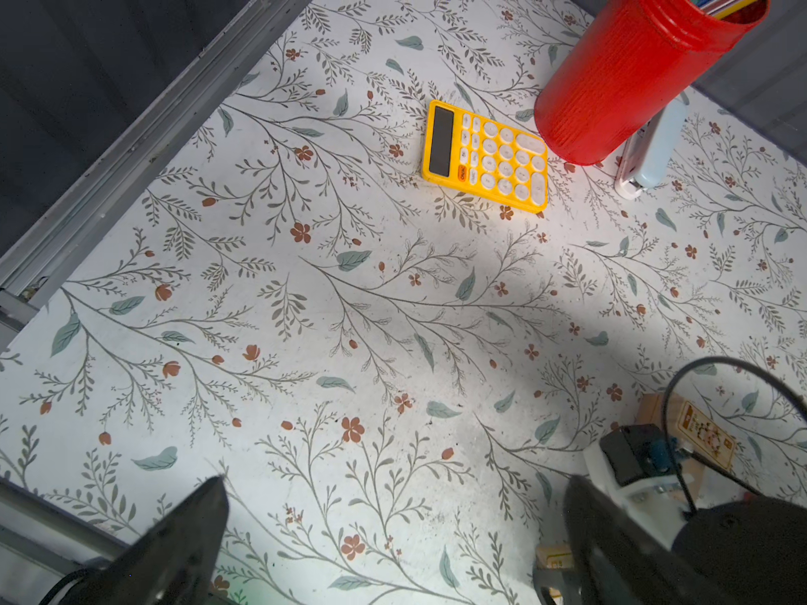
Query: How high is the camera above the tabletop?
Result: 29 cm.
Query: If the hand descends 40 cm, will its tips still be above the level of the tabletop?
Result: No.
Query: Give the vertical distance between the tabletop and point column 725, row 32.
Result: 15 cm.
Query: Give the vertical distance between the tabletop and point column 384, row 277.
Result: 0 cm.
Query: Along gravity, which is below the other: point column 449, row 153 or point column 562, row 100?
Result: Point column 449, row 153.
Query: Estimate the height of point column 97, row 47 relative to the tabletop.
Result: 2 cm.
